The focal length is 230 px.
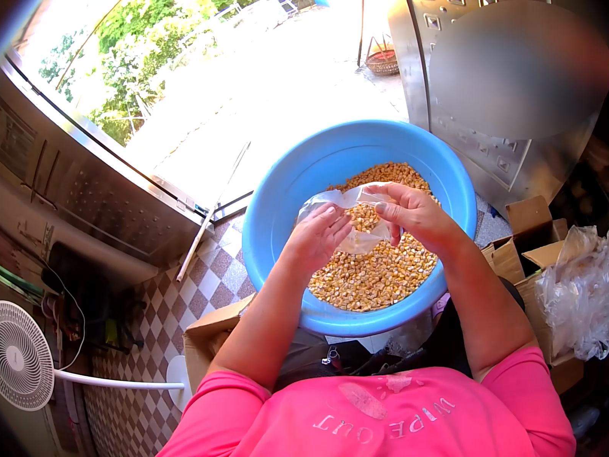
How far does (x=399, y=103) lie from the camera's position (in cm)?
140.5

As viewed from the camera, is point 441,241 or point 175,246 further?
point 175,246

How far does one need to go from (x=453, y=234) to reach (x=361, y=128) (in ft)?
1.11

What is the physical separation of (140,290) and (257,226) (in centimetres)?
153.3

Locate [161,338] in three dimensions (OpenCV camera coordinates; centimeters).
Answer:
(-90.4, 68.4, 114.5)

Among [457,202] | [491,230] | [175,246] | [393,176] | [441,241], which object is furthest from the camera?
[175,246]

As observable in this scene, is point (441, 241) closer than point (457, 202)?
Yes

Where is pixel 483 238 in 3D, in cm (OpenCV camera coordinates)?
(66.9, 3.3, 68.9)

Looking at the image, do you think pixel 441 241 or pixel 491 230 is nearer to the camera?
pixel 441 241

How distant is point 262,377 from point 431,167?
0.50m

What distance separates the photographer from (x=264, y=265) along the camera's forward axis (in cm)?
45.8

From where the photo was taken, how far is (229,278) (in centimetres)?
112.0

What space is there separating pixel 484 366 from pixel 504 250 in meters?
0.35

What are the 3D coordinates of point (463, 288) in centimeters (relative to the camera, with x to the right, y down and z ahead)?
(20.7, 7.7, 24.7)

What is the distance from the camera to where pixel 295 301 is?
348 millimetres

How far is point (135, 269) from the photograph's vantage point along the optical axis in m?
1.35

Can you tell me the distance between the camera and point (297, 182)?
0.57 m

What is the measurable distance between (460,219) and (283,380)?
401 mm

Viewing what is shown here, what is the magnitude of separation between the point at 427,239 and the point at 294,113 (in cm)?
203.6

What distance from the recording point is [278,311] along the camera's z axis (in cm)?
32.3

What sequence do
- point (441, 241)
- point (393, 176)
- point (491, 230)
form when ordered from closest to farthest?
point (441, 241) < point (393, 176) < point (491, 230)

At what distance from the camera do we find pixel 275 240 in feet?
1.73

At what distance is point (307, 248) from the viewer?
362 millimetres
